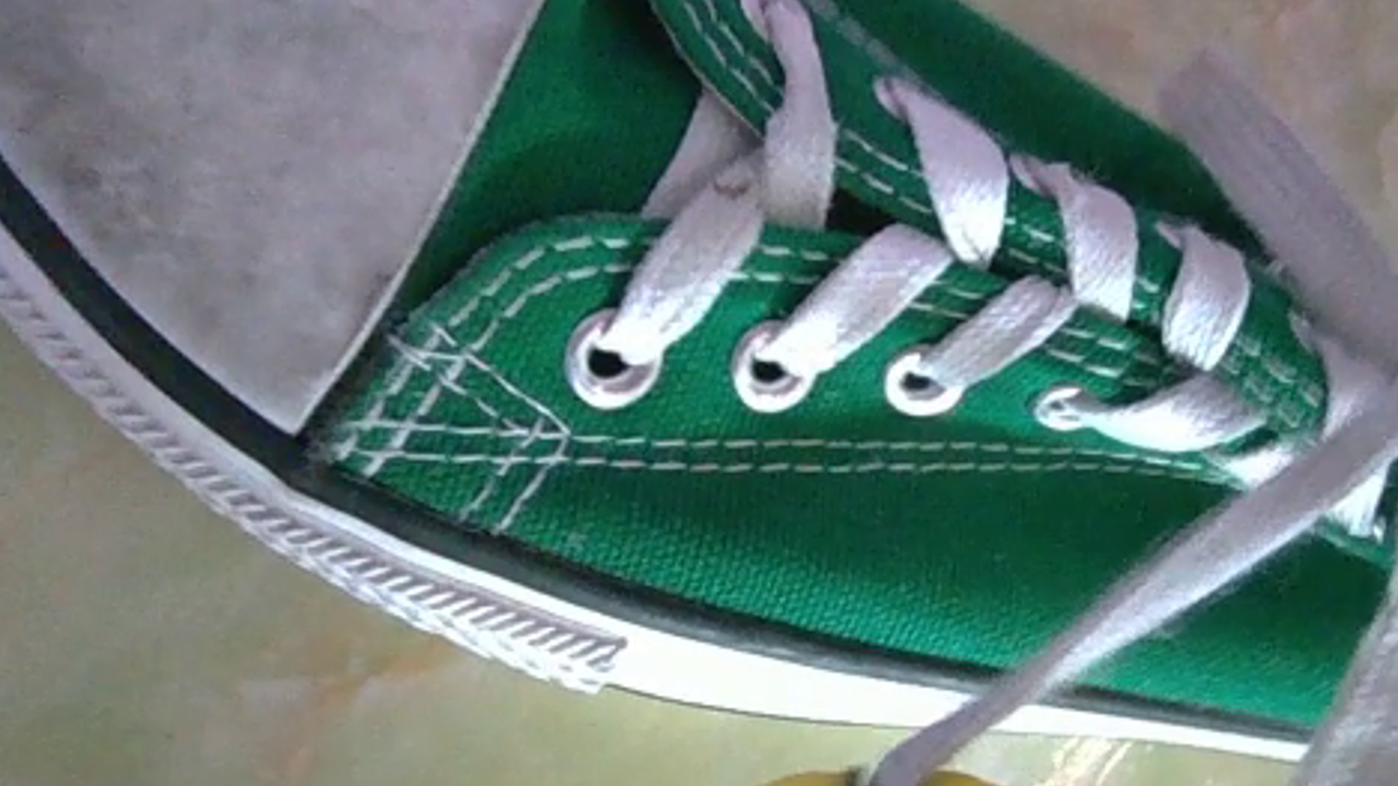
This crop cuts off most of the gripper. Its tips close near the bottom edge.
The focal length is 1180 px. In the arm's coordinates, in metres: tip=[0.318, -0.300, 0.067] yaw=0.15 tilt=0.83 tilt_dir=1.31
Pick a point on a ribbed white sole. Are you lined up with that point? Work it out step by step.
Ribbed white sole: pixel (353, 545)
Going straight down, the gripper lands at: (704, 726)
Error right in the image ≈ -0.041 m
Error up in the image ≈ 0.017 m
Image right, in the arm's axes = (cos(yaw), sin(yaw)) = (cos(0.15), sin(0.15)) = (0.989, 0.149)
Image up, in the arm's axes = (-sin(yaw), cos(yaw)) = (-0.149, 0.989)
Move = error right × image right + error up × image up = -0.041 × (0.989, 0.149) + 0.017 × (-0.149, 0.989) = (-0.043, 0.011) m
Goal = tip + move = (0.318, -0.300) + (-0.043, 0.011) = (0.275, -0.289) m
Distance to move = √((-0.043)² + 0.011²) = 0.044 m
Lined up (within 0.02 m)? 0.044 ≥ 0.02, so no
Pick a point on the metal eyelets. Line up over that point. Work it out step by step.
Metal eyelets: pixel (772, 381)
Going straight down, the gripper lands at: (704, 726)
Error right in the image ≈ -0.006 m, ignoring height (the point only appears right of the landing spot because of the viewpoint)
Error up in the image ≈ 0.033 m
Image right, in the arm's axes = (cos(yaw), sin(yaw)) = (cos(0.15), sin(0.15)) = (0.989, 0.149)
Image up, in the arm's axes = (-sin(yaw), cos(yaw)) = (-0.149, 0.989)
Move = error right × image right + error up × image up = -0.006 × (0.989, 0.149) + 0.033 × (-0.149, 0.989) = (-0.011, 0.032) m
Goal = tip + move = (0.318, -0.300) + (-0.011, 0.032) = (0.307, -0.268) m
Distance to move = √((-0.011)² + 0.032²) = 0.034 m
Lined up already (within 0.02 m)? 0.034 ≥ 0.02, so no
